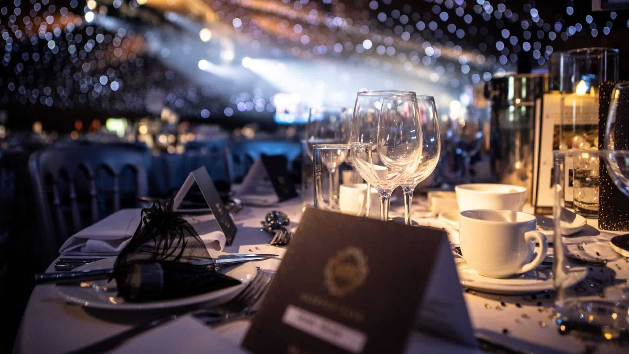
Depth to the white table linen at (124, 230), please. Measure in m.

0.656 meters

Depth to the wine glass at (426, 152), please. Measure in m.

0.616 meters

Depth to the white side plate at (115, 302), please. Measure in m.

0.467 meters

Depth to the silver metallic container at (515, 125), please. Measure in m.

0.914 meters

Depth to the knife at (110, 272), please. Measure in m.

0.497 meters

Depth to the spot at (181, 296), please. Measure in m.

0.476 meters

